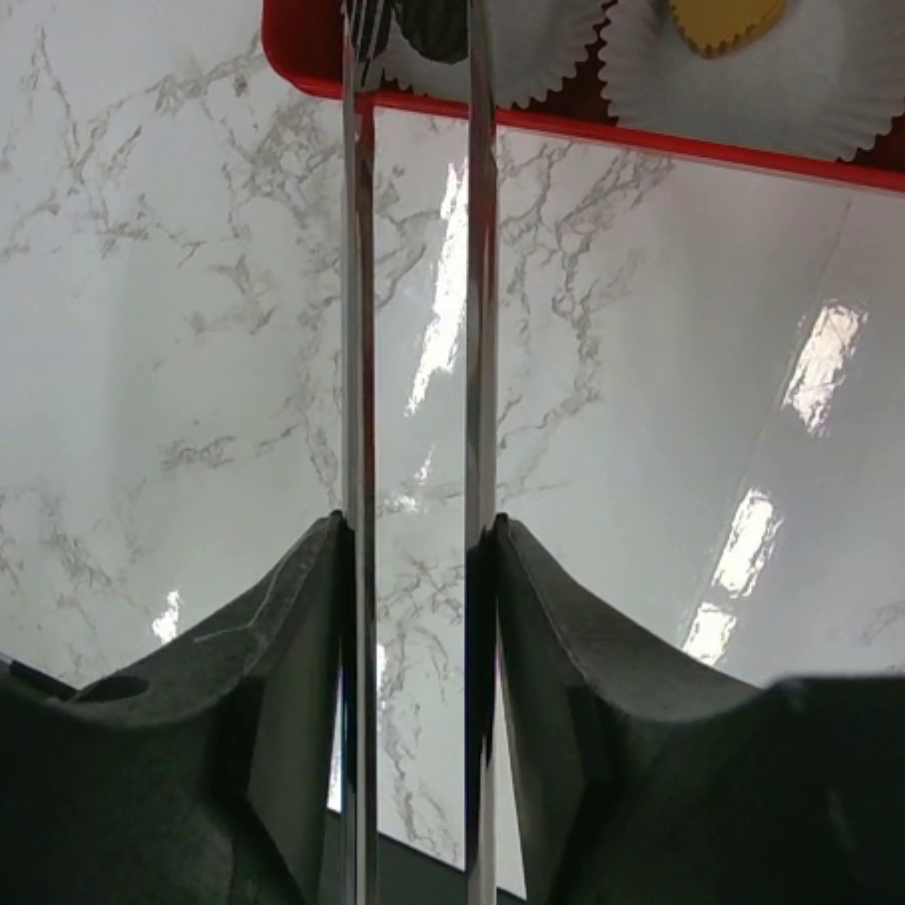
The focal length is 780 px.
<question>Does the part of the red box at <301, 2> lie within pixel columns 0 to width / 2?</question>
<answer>Yes.</answer>
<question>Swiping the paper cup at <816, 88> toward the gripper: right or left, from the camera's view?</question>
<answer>Left.</answer>
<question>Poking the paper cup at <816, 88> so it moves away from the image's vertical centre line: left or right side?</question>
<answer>Left.</answer>
